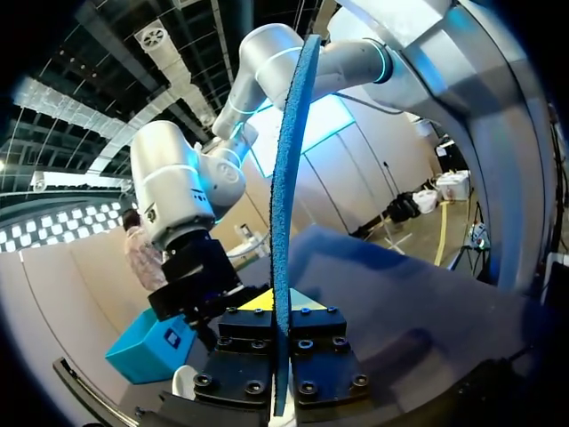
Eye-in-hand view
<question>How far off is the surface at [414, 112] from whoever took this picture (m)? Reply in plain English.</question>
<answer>The surface at [414, 112] appears at a camera distance of 0.33 m.</answer>
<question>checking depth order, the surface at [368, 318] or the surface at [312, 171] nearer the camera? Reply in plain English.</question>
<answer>From the camera's viewpoint, the closer of the surface at [368, 318] and the surface at [312, 171] is the surface at [368, 318].</answer>
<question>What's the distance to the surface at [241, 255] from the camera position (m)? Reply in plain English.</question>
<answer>The estimated depth of the surface at [241, 255] from the camera is 1.78 m.</answer>
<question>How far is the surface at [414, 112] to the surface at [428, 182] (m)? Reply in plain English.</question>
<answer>The actual distance between the surface at [414, 112] and the surface at [428, 182] is close to 2.43 m.</answer>
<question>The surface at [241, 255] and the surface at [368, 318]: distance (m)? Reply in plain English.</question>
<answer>The distance of the surface at [241, 255] from the surface at [368, 318] is about 1.63 m.</answer>
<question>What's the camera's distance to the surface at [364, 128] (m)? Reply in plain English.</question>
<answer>Along the camera's viewing axis, the surface at [364, 128] is 2.01 m out.</answer>
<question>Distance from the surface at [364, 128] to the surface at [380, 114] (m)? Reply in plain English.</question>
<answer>The surface at [364, 128] lies at a distance from the surface at [380, 114] of about 0.35 m.</answer>
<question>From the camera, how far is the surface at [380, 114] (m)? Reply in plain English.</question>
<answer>From where the picture was taken, the surface at [380, 114] is about 1.94 m away.</answer>
